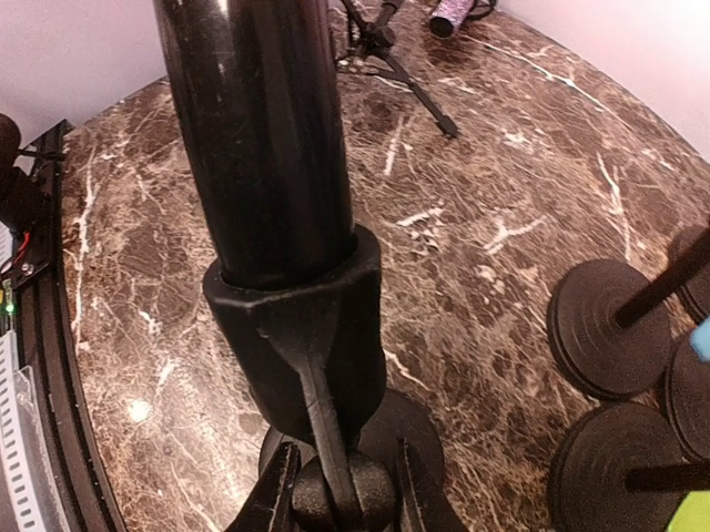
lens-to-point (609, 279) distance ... 24 centimetres
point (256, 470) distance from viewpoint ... 22 centimetres
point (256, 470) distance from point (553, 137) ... 40 centimetres
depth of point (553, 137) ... 34 centimetres
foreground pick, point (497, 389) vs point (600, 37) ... point (497, 389)
